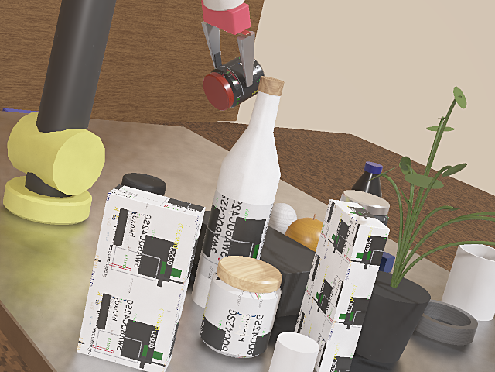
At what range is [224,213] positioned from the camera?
40.20 inches

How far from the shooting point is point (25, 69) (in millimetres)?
4797

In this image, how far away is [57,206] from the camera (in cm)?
120.8

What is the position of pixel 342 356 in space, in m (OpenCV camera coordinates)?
(0.110, 0.196, 0.949)

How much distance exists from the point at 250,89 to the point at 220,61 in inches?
3.34

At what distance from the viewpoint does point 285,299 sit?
42.36 inches

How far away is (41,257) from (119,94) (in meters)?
4.507

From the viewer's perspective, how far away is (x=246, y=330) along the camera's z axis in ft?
3.036

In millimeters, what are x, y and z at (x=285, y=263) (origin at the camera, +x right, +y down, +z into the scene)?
(51, 103, 1098)

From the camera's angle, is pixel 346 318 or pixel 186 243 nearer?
pixel 186 243

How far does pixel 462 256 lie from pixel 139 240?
23.79 inches

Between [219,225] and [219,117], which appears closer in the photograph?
[219,225]

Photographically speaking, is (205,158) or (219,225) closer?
(219,225)

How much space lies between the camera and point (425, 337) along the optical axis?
1.130 metres

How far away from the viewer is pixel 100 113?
5.414 metres

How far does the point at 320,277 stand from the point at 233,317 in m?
0.123

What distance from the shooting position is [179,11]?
5.710 meters
